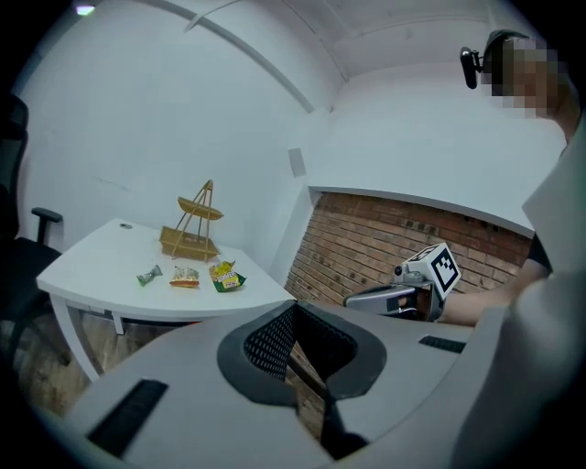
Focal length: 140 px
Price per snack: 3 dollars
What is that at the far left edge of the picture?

It is a black office chair with an armrest.

what's the real distance the spot at pixel (375,142) to the packets seen at (185,277)
Measure in cm.

approx. 121.7 cm

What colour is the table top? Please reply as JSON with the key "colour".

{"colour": "white"}

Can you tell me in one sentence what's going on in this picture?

A person holding a gripper device with a black-and-white marker on it is in a white room, near a table with a tiered stand and a few snack packets.

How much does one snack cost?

One snack costs 3 dollars.

Please compare the packets seen at (185,277) and the spot at pixel (351,299) and say which is nearer to the camera.

the spot at pixel (351,299)

Estimate how far from the lens the spot at pixel (342,237) is. Measure in cm.

approx. 93.3 cm

